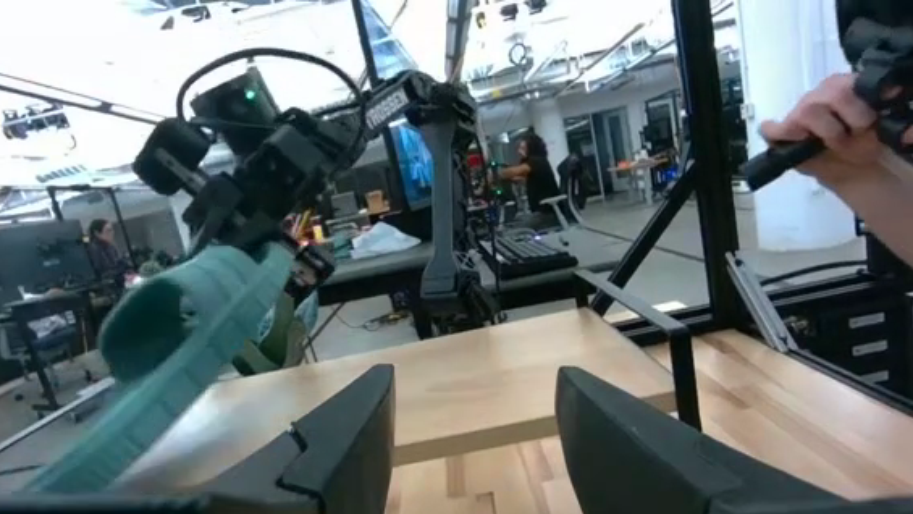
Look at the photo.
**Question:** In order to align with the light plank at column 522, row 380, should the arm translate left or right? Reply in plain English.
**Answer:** Aligning the TCP with the light plank at column 522, row 380 requires a shift to the right.

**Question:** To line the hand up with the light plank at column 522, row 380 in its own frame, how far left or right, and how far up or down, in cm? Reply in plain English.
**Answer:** The in-plane displacement from the gripper axis to the light plank at column 522, row 380 amounts to 5.8 cm to the right and 13.5 cm down.

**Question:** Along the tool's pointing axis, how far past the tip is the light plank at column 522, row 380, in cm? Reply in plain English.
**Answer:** To be level with the light plank at column 522, row 380, the gripper must still advance 24.6 cm.

